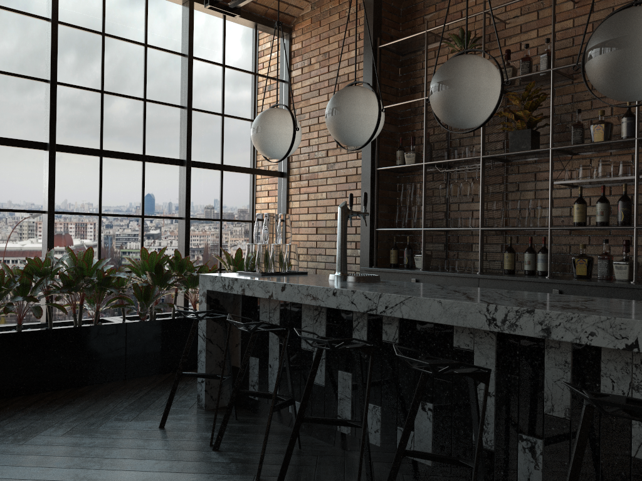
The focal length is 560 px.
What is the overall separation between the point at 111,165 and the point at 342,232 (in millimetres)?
2676

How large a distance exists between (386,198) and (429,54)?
55.6 inches

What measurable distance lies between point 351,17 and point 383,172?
1563 millimetres

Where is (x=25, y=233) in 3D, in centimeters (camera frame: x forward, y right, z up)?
(446, -237, 5)

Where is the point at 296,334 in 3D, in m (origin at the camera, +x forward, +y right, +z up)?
(3.30, -0.15, -0.56)

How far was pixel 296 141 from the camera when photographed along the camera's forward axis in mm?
3635

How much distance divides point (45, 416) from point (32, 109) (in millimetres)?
2456

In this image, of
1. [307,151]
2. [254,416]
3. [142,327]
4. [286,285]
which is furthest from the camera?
[307,151]

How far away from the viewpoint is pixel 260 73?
599 cm

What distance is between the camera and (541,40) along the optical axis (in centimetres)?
443

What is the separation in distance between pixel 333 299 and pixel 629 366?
1.31 metres

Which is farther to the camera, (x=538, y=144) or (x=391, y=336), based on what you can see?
(x=538, y=144)

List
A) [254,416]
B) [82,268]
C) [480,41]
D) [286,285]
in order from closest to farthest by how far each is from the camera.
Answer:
[286,285] → [254,416] → [82,268] → [480,41]

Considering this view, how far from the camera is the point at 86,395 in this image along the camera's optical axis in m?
3.98

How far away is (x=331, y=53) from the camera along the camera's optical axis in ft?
18.6

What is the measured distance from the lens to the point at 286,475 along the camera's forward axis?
2670 mm

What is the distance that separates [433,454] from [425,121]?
3274 millimetres

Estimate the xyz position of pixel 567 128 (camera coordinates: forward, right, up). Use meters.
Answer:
(4.26, 1.89, 0.86)

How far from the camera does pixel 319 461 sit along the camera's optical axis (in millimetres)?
2853

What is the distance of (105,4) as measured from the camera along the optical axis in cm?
486

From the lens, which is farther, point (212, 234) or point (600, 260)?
point (212, 234)

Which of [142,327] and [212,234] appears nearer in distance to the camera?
[142,327]

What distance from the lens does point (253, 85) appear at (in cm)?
593
